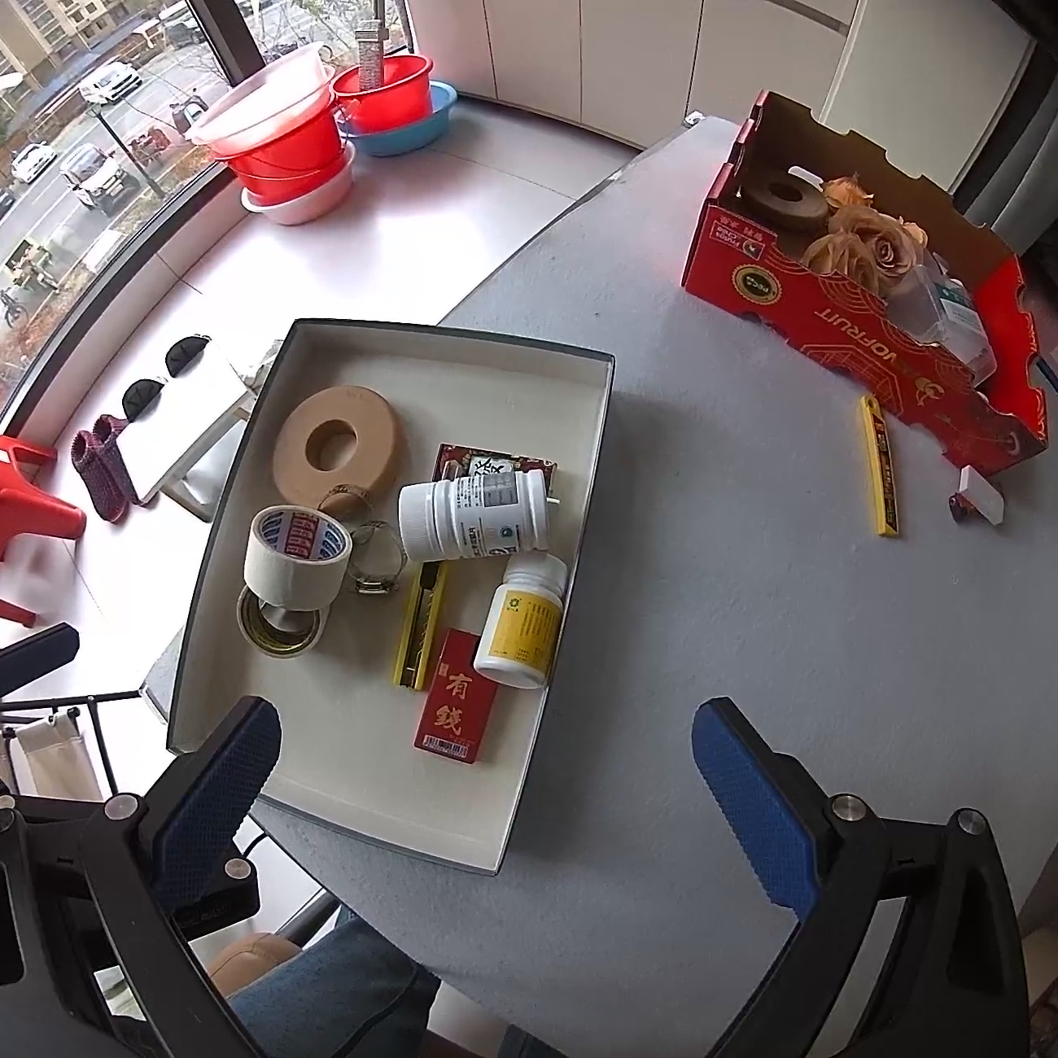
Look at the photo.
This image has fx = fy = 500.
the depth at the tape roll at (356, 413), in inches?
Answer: 11.1 inches.
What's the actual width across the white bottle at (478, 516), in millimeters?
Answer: 38 millimeters.
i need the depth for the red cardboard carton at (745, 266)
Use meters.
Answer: 0.246 meters.
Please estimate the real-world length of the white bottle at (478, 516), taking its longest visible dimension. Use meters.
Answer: 0.068 meters.
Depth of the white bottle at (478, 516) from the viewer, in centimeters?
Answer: 22.5 centimeters.
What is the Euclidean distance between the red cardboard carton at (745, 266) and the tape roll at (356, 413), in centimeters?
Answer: 26.1 centimeters.
